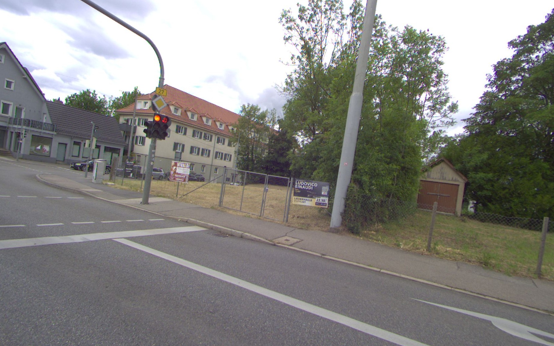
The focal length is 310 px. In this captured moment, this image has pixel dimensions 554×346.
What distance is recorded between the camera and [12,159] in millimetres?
32474

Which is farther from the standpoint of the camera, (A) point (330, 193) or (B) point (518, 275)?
(A) point (330, 193)

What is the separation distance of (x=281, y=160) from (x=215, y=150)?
66.9ft

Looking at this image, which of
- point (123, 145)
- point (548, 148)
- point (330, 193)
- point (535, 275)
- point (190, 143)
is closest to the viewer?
point (535, 275)

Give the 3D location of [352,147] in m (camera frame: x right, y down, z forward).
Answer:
(2.32, -0.76, 9.56)

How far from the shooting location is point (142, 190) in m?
14.7

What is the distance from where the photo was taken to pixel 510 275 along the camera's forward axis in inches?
277

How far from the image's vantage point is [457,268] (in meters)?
7.07

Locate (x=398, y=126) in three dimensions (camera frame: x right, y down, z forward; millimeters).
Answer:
(5130, -1906, 13334)

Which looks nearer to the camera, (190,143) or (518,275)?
(518,275)

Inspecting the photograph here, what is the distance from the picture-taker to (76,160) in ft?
126

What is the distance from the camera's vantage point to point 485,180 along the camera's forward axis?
66.9 ft

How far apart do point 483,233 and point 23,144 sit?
4221 centimetres

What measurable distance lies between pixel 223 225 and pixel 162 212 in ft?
8.75

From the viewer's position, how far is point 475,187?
20.5 metres

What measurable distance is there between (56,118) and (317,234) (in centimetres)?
4087

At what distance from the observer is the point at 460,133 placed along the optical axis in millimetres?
20892

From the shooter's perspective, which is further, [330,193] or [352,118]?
[330,193]

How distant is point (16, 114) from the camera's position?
3646 cm

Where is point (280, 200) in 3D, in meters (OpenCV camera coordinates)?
(0.18, 1.46, 16.86)

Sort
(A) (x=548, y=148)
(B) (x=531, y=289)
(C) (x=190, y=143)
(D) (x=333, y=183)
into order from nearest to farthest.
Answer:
(B) (x=531, y=289) < (D) (x=333, y=183) < (A) (x=548, y=148) < (C) (x=190, y=143)

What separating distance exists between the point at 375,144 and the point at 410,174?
3.12m

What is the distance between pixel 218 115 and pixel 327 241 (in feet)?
194
